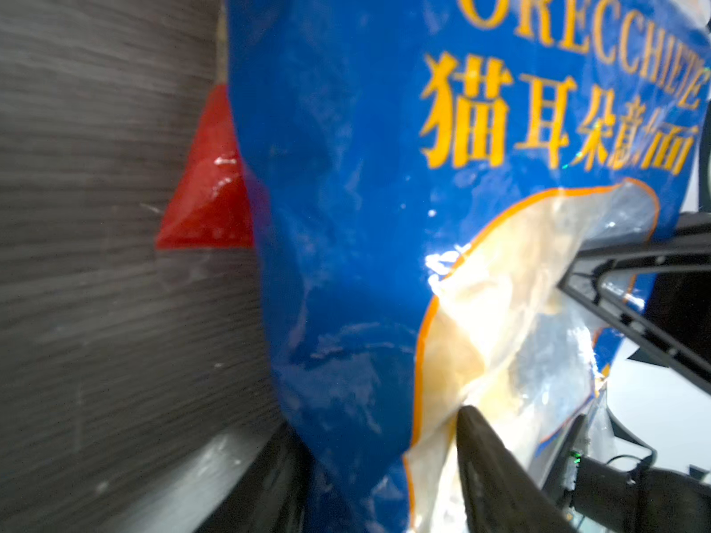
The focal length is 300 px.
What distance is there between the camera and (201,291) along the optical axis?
0.314ft

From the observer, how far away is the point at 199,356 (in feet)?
0.316

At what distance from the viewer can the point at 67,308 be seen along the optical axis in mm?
77

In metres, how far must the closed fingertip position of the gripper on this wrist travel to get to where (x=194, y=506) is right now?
0.061

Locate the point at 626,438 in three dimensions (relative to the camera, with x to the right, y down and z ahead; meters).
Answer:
(0.563, 0.334, 0.584)

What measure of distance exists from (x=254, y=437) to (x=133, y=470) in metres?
0.034

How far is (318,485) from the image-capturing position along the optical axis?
0.245 ft

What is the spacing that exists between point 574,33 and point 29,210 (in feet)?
0.415

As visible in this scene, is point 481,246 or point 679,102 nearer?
point 481,246

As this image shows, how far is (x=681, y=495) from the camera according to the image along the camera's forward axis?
0.281 m

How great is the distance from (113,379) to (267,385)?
1.74 inches

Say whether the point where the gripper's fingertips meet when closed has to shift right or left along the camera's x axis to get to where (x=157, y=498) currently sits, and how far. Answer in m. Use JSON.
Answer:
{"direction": "left", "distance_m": 0.064}

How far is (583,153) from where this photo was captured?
7.4cm

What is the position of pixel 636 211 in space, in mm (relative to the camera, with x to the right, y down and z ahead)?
(108, -20, 106)

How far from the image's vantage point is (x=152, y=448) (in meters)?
0.090

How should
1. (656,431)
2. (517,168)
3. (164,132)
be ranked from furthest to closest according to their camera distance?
(656,431) → (164,132) → (517,168)

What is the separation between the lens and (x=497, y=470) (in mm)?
59

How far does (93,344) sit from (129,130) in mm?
52

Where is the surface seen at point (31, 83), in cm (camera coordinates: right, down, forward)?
(-7.0, -3.8, 7.0)

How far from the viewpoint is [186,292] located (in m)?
0.093

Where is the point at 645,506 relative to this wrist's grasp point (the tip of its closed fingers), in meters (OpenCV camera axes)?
(0.297, 0.190, 0.201)

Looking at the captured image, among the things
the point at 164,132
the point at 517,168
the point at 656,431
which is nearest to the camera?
the point at 517,168

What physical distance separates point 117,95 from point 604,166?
0.441 feet

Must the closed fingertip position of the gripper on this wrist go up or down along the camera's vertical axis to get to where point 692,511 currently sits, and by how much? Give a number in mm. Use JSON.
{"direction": "down", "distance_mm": 175}

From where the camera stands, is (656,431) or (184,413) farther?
(656,431)

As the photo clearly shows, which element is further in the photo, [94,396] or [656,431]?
[656,431]

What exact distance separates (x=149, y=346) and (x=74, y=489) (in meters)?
0.033
